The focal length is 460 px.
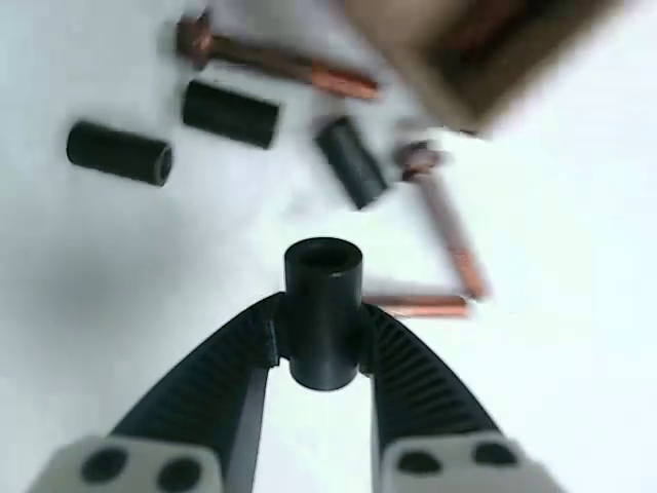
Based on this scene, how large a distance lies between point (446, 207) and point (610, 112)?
7.8 cm

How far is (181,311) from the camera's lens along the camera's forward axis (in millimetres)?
211

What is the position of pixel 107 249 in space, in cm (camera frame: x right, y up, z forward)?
(-10.0, -0.1, 20.1)

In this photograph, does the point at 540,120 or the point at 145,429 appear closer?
the point at 145,429

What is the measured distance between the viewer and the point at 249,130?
0.172 m

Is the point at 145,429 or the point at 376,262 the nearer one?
the point at 145,429

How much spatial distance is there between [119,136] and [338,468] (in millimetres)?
189

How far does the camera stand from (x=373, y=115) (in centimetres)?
18.4

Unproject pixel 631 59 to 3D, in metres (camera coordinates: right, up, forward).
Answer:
(0.116, 0.074, 0.183)

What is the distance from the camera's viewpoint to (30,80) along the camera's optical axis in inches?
6.90

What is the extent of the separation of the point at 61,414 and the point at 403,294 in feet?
0.585

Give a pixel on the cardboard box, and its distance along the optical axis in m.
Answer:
[484, 52], 0.161 m

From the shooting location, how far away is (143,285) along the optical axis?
0.207m

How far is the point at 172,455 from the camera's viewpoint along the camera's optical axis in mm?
76

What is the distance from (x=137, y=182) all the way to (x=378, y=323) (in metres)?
0.123

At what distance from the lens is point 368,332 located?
12.8cm

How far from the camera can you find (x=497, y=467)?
0.074 metres

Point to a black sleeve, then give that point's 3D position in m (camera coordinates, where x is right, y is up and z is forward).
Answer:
(323, 308), at (-0.004, -0.016, 0.120)
